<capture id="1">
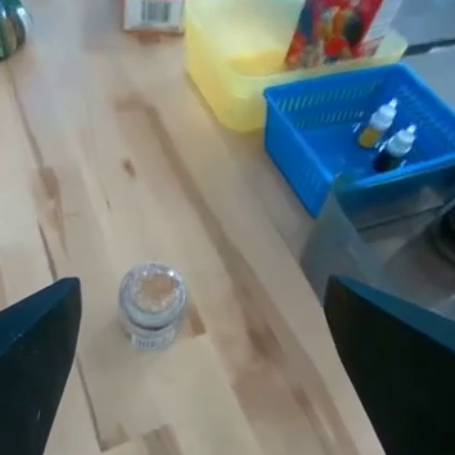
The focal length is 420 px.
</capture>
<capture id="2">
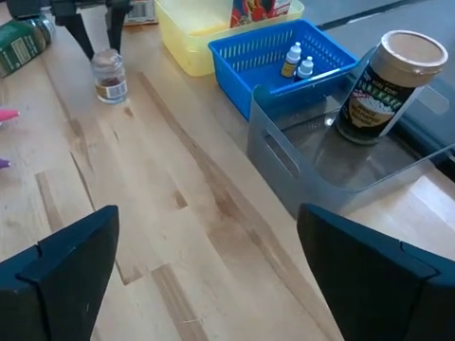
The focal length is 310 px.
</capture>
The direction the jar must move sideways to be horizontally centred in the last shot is right.
